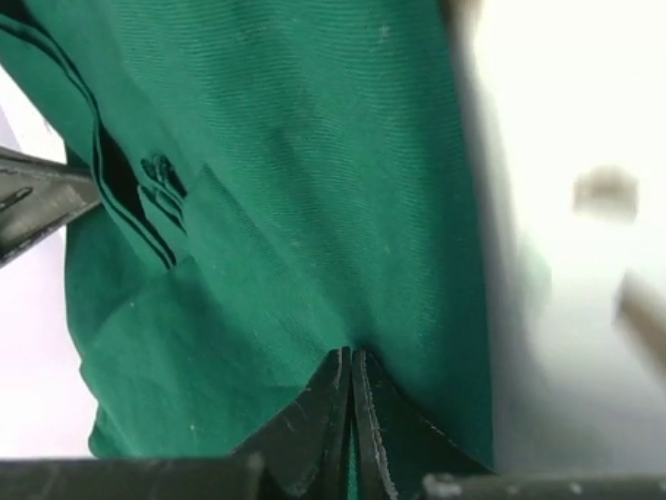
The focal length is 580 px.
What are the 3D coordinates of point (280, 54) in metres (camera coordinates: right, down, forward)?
(-0.009, -0.036, 0.110)

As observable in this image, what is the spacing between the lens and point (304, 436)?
0.086 metres

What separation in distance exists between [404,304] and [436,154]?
0.032 m

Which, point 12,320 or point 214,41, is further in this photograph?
point 12,320

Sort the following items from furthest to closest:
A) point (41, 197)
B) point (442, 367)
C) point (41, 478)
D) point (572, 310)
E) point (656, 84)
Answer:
point (41, 197) > point (442, 367) > point (572, 310) > point (656, 84) > point (41, 478)

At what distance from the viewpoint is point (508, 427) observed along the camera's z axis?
113 millimetres

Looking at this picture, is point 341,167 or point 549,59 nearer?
point 549,59

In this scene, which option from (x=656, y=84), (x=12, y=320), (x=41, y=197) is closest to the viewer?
(x=656, y=84)

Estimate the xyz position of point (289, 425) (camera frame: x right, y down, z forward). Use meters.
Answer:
(-0.007, 0.028, 0.091)

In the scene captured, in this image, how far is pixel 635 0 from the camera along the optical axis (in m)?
0.061

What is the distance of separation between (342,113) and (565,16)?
4.3 centimetres

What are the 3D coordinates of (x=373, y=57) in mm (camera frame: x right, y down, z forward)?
(6, -29, 90)

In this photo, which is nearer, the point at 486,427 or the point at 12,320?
the point at 486,427

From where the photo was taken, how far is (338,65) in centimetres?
9.7

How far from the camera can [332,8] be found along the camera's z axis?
9.2 cm

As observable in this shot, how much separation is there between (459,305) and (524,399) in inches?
0.86

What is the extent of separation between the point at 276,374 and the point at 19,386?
28.36 inches

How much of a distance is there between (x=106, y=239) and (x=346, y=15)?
0.853 ft

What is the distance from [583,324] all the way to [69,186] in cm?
28.4

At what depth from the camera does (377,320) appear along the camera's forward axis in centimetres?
12.3

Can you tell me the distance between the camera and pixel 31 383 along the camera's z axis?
2.560 ft

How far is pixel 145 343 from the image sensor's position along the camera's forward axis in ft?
0.809

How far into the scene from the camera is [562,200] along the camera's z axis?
0.260ft
